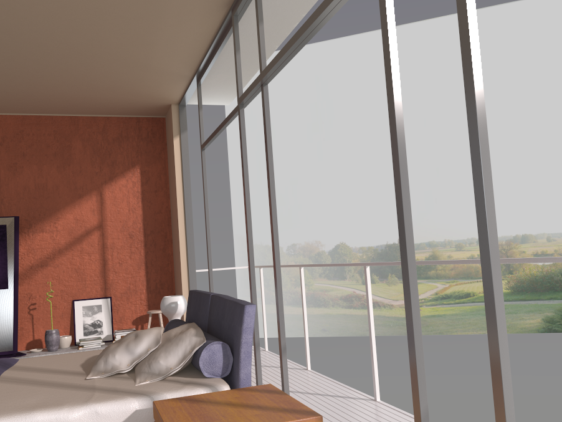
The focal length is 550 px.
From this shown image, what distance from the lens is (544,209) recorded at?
68.0ft

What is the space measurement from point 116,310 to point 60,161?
200 centimetres

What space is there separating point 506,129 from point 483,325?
24.8 feet

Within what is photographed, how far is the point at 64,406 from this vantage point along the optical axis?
247cm

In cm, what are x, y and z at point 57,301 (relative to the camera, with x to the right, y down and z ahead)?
(-274, 111, 676)

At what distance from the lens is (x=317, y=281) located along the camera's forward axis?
2365cm

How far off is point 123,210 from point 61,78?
1980 mm

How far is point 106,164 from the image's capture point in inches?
280

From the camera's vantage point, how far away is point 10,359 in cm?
386

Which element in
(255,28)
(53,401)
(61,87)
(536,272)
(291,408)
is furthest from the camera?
(536,272)

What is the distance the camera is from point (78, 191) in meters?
6.97

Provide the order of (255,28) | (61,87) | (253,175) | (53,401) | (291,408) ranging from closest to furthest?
(291,408) < (53,401) < (255,28) < (61,87) < (253,175)

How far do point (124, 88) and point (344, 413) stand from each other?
4.25 metres

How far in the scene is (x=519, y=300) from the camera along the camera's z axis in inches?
821

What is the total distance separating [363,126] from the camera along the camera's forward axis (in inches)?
918

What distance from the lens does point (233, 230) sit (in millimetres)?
25143

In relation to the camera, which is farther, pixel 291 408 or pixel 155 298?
pixel 155 298

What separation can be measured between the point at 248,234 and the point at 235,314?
1315mm

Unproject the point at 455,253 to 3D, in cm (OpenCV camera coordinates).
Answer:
(686, 167, 2176)

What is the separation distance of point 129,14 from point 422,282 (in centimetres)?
1954

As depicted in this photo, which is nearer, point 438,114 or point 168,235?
point 168,235

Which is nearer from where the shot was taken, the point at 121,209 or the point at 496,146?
the point at 121,209

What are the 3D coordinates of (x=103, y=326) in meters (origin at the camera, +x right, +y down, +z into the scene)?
(-2.20, 1.43, 6.83)
